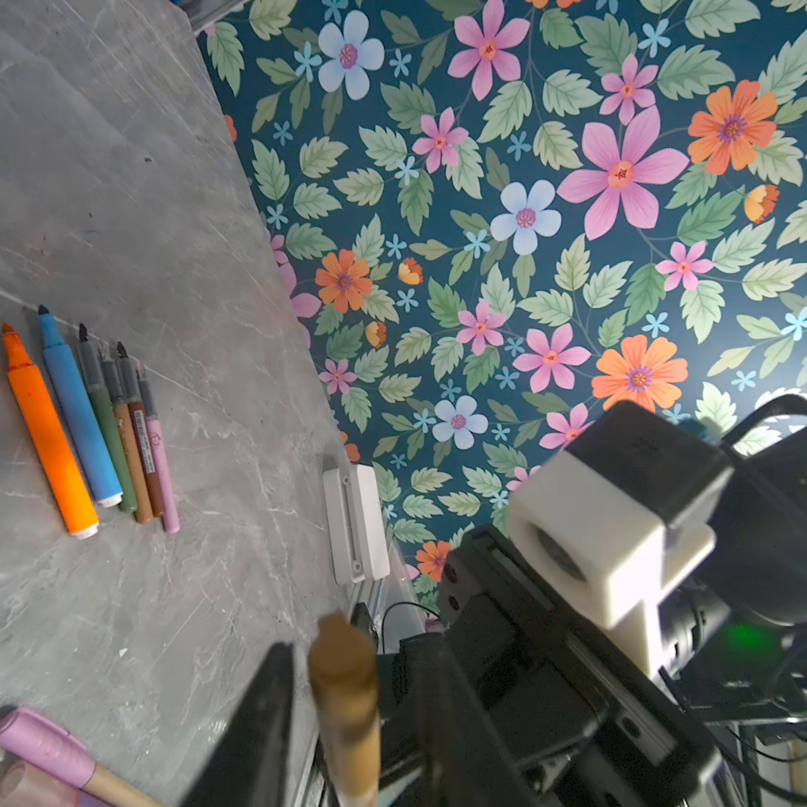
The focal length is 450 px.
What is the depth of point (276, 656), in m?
0.085
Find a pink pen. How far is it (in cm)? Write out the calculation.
Location: (146, 391)
Opposite edges: (141, 364), (173, 533)
Span in the image = sqrt((173 - 141)^2 + (533 - 364)^2) = 172 px
True span: about 12.3 cm
Distance = focal length * true span / span in the image = 450 * 12.3 / 172 = 32.2 cm
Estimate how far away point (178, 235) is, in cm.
43.7
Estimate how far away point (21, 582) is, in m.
0.240
